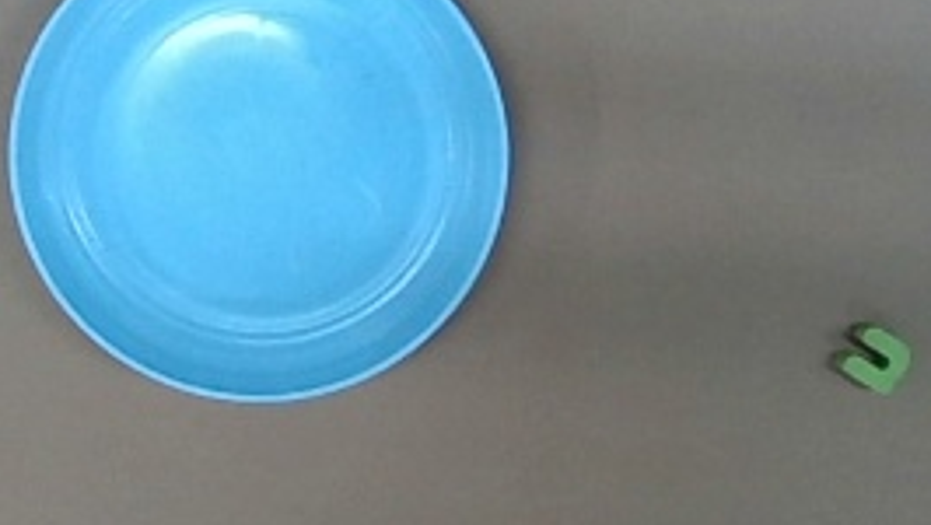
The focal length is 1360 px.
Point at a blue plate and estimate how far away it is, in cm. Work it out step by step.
Pixel: (257, 117)
Edge pixels: (12, 157), (505, 157)
Size in pixels = 505 - 12 = 493 px
Real size ≈ 19.8 cm
Depth = focal length · real size / size in pixels = 1360 · 19.8 / 493 = 54.6 cm
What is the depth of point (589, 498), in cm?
58.5
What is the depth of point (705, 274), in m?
0.571
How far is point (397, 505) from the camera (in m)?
0.587
